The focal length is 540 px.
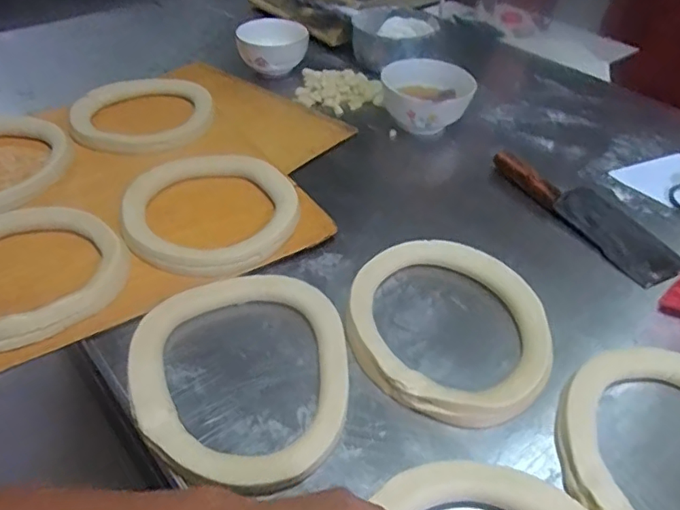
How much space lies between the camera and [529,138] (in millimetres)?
916

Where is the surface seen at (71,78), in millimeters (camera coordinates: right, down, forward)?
(-670, -441, 1308)

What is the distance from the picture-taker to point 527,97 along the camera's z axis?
102.4cm

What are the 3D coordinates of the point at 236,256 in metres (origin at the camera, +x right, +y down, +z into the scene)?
(-0.122, 0.002, 0.632)

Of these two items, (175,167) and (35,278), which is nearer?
(35,278)

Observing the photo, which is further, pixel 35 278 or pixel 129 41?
pixel 129 41

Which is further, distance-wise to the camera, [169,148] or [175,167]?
[169,148]

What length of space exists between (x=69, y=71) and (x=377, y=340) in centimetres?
116.6

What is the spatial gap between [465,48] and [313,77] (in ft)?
3.51

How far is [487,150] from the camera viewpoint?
88.5 cm

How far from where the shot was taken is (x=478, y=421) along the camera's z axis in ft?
1.67

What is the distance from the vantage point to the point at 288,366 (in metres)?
0.55

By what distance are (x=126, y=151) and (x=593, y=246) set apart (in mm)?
683

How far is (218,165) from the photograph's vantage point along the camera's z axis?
29.30 inches

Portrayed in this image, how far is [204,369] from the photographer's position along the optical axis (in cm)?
53.5

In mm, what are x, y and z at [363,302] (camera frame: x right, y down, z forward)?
(25, 52, 581)

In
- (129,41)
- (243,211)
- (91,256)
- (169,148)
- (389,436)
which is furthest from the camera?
(129,41)

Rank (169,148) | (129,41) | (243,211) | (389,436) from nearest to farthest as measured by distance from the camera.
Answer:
(389,436) → (243,211) → (169,148) → (129,41)

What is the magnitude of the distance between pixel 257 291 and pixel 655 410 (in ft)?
1.38

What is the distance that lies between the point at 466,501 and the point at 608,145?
703 mm

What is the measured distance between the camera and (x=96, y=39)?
1.30m

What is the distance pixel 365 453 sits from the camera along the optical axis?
48.8cm

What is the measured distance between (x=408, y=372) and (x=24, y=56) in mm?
1181
